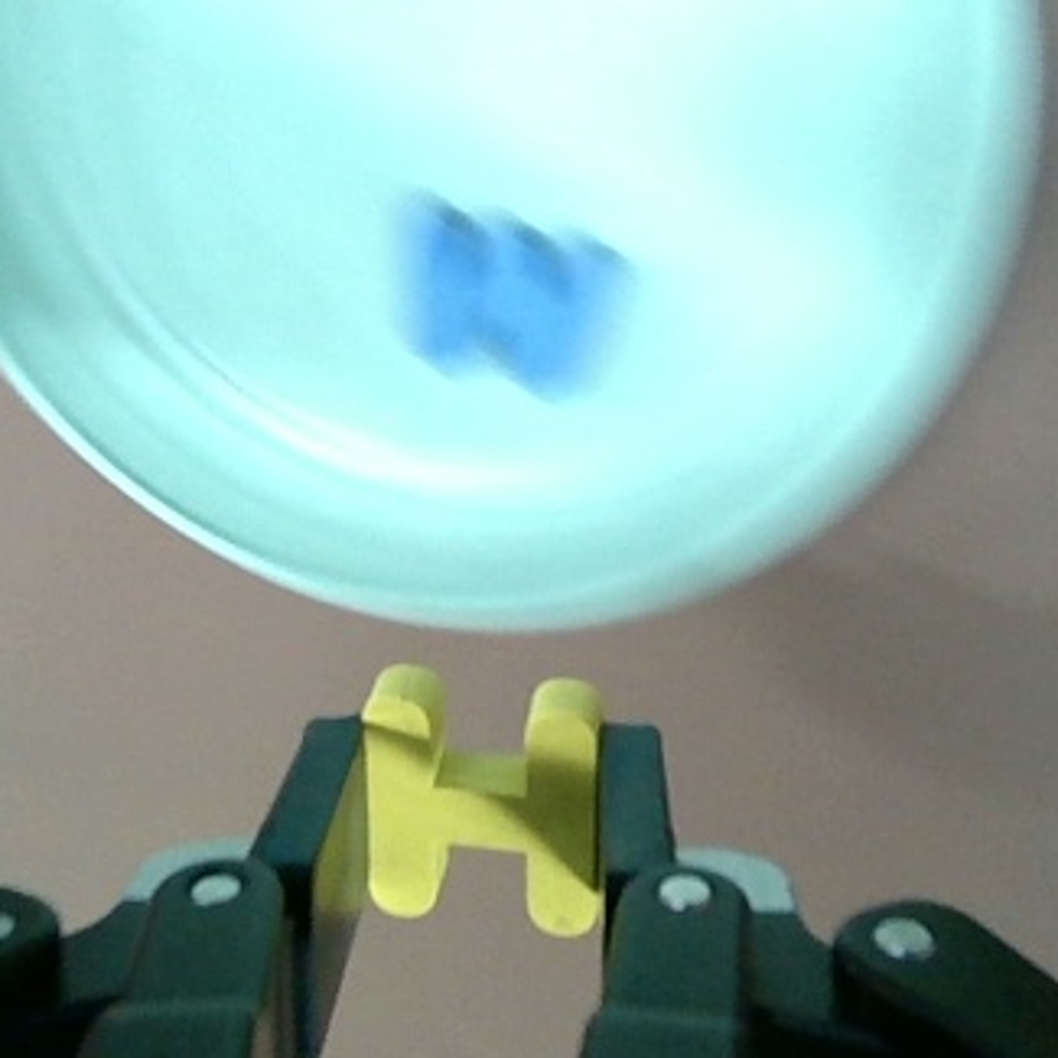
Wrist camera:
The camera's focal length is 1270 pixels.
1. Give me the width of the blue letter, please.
It's about 0.029 meters across.
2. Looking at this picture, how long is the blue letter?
It's 0.040 meters long.
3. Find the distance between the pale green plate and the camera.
Its depth is about 0.258 meters.
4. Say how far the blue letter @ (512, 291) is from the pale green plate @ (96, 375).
approx 0.091 meters
